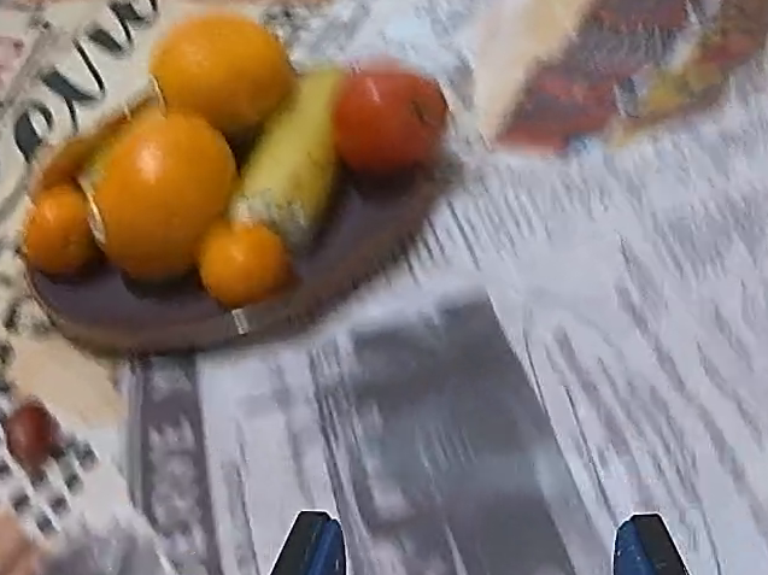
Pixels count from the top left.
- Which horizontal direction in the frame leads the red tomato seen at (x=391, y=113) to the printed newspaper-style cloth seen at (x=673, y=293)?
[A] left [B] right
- [B]
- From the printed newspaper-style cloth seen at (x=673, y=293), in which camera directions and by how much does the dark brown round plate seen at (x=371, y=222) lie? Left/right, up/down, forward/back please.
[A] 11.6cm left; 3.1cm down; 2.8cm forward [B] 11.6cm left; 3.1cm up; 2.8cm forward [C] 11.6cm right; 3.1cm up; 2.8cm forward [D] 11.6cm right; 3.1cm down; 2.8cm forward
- [B]
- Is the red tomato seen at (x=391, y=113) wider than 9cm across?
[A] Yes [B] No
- [B]
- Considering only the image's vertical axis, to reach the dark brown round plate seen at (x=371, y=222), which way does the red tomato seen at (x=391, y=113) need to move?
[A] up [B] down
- [B]
